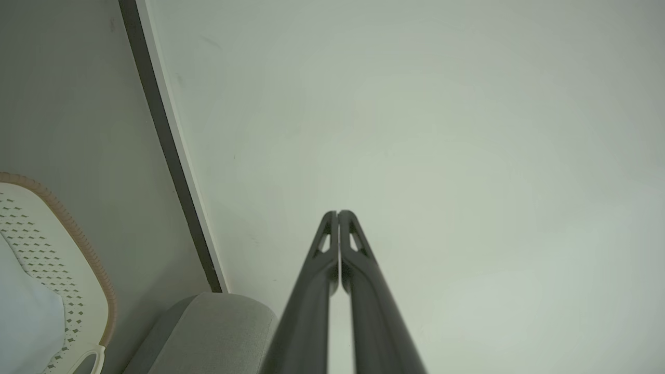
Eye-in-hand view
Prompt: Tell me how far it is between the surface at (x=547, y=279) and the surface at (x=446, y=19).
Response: 91.2 cm

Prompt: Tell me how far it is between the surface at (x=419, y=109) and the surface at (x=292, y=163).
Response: 35.6 cm

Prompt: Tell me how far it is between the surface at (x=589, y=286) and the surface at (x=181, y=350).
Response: 130.8 cm

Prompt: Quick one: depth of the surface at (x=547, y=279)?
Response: 86.9 cm

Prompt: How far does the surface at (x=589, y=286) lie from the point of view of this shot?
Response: 87.4 cm

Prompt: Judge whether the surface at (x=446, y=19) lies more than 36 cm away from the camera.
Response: yes

